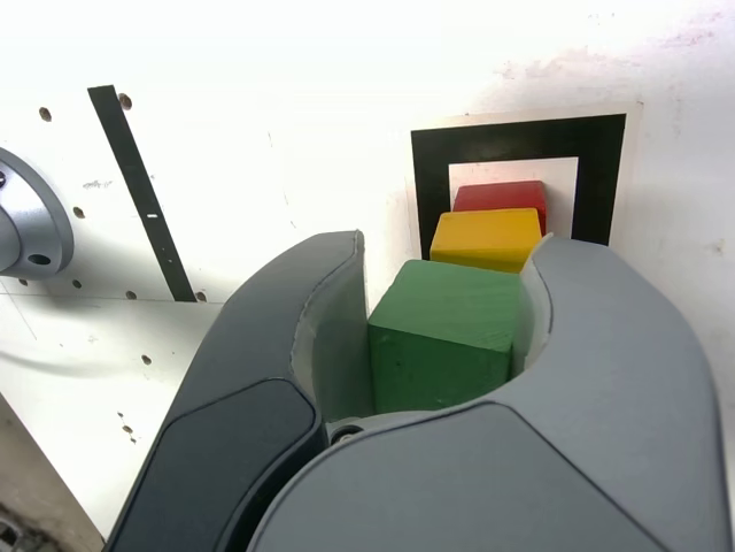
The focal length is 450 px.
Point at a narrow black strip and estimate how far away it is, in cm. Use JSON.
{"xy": [106, 102], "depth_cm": 26.4}
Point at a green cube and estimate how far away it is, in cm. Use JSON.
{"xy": [442, 324], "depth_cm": 11.8}
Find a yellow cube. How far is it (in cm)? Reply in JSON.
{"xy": [461, 230], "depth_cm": 16.5}
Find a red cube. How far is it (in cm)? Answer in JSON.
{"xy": [503, 194], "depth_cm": 21.2}
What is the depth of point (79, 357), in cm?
40.5
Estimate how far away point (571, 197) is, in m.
0.222
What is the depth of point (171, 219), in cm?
29.6
